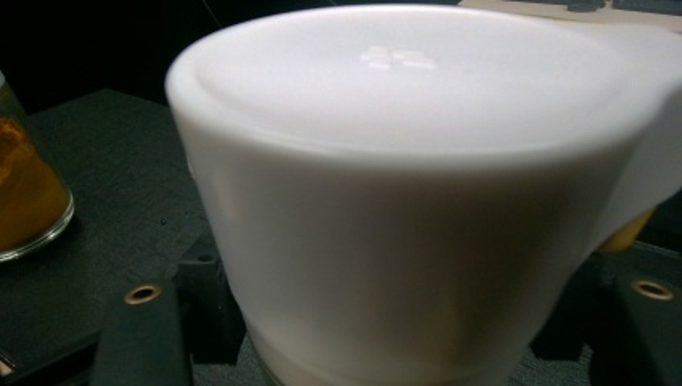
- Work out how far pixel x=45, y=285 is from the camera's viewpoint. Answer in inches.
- About 6.5 in.
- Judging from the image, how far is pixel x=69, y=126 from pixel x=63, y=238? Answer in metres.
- About 0.139 m.
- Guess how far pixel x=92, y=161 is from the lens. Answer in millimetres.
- About 244 mm.
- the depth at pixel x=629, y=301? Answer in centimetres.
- About 6.0 cm.
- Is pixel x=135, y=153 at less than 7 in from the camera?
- No.
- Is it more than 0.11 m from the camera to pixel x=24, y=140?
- Yes.
